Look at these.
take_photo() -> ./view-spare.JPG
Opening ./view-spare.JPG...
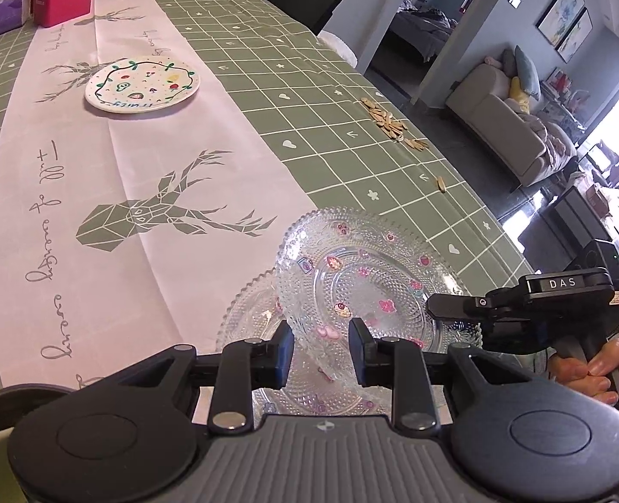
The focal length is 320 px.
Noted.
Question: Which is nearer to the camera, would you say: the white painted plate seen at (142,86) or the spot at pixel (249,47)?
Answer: The white painted plate seen at (142,86)

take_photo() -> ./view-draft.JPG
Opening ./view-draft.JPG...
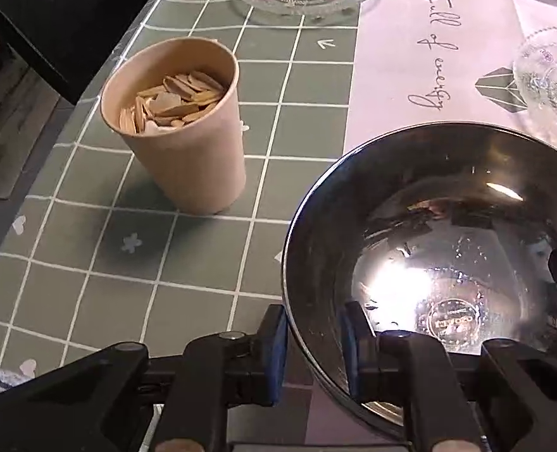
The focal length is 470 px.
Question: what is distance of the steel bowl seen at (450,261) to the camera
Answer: ~0.17 m

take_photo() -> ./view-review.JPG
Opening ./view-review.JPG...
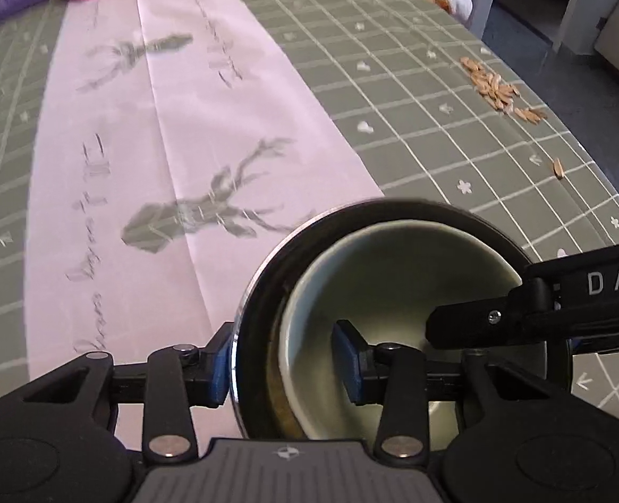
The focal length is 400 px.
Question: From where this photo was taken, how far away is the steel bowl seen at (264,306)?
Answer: ~0.13 m

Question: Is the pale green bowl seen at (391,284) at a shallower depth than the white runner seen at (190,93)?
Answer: Yes

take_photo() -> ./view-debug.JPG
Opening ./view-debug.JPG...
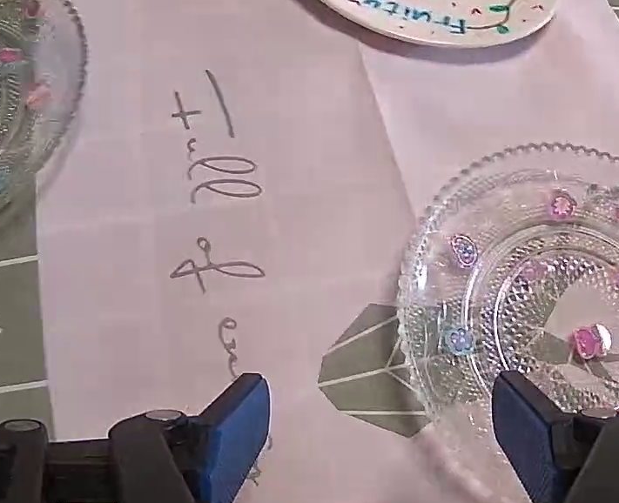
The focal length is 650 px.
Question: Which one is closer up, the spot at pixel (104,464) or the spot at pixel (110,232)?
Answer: The spot at pixel (104,464)

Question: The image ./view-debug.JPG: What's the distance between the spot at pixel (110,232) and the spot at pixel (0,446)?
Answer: ~0.15 m

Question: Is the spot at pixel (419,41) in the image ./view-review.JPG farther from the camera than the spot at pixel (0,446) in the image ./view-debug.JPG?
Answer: Yes

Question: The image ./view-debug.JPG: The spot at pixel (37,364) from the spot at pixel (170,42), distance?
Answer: ~0.15 m

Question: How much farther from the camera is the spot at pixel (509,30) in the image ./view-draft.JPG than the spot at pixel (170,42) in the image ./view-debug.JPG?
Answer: 0.07 m

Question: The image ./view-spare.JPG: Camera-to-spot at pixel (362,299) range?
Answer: ~0.20 m

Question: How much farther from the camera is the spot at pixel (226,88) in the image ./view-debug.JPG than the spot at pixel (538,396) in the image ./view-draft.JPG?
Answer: 0.19 m

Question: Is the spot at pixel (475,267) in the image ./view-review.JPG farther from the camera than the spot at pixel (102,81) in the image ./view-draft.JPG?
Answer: No

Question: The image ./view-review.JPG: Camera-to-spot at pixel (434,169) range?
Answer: ~0.32 m

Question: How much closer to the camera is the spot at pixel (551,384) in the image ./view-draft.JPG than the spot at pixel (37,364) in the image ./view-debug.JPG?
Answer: 0.13 m

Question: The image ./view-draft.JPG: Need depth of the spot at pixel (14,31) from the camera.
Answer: ~0.31 m

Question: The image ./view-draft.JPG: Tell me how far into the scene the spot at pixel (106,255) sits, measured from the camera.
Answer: ~0.28 m

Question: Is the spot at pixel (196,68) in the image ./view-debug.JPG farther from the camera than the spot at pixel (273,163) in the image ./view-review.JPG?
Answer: No

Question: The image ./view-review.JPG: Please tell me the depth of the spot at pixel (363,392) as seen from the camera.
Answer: ~0.10 m

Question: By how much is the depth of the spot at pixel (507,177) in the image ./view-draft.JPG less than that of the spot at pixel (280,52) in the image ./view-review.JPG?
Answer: 0.24 m

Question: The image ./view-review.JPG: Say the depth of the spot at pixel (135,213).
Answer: ~0.29 m

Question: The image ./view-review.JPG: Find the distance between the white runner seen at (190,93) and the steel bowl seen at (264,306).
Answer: ~0.32 m

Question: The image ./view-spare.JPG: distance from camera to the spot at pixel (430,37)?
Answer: ~2.71 m

